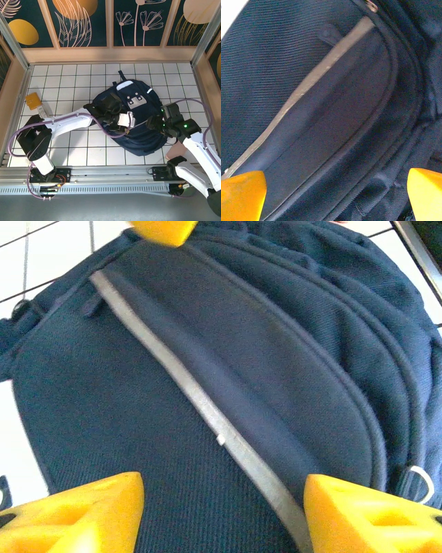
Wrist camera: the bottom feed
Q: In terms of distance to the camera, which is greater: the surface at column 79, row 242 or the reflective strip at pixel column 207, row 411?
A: the surface at column 79, row 242
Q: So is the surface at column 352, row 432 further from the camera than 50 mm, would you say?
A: yep
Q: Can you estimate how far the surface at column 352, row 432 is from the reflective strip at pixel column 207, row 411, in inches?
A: around 2.6 in
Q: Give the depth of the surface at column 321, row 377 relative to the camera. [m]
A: around 0.109 m
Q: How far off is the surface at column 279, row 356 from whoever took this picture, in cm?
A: around 12.1 cm
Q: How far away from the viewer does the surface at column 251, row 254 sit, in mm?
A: around 158 mm
